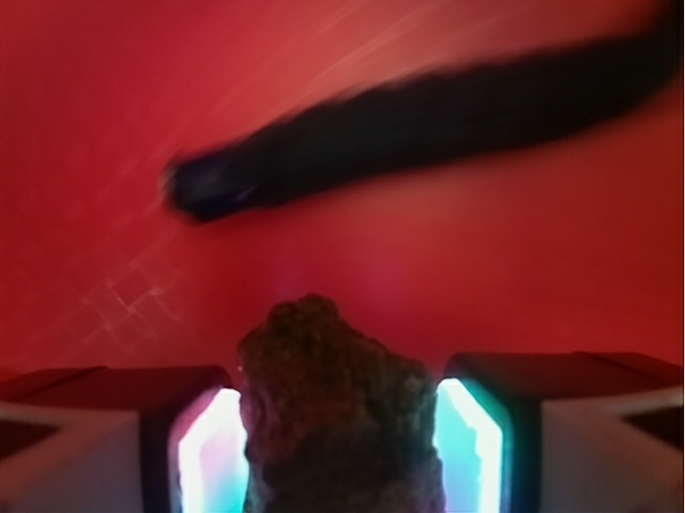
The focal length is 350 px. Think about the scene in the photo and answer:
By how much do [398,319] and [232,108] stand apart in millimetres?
78

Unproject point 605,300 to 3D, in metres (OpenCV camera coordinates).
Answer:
(0.087, 0.012, 0.104)

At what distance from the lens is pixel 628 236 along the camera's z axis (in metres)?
0.099

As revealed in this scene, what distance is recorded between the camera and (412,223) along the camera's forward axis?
101 mm

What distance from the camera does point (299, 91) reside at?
3.76 inches

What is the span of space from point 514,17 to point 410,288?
7.9 cm

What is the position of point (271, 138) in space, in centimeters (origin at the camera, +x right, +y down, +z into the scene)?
(-1.5, -3.4, 9.8)

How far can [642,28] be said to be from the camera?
83 mm

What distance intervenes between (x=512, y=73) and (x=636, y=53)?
1.44 inches

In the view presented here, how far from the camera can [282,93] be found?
0.314 ft

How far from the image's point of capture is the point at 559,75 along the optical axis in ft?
0.294

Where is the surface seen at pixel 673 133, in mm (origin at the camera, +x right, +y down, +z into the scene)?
(102, -38, 91)

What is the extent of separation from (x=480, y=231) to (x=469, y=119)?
0.031 metres

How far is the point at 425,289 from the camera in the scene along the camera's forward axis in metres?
0.105

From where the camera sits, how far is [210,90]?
96 mm

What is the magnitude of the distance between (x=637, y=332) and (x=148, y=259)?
15.8cm

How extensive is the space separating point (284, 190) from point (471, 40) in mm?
65

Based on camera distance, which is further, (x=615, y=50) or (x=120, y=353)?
(x=120, y=353)

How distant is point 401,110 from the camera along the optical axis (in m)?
0.095

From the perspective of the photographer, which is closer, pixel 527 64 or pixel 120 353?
pixel 527 64
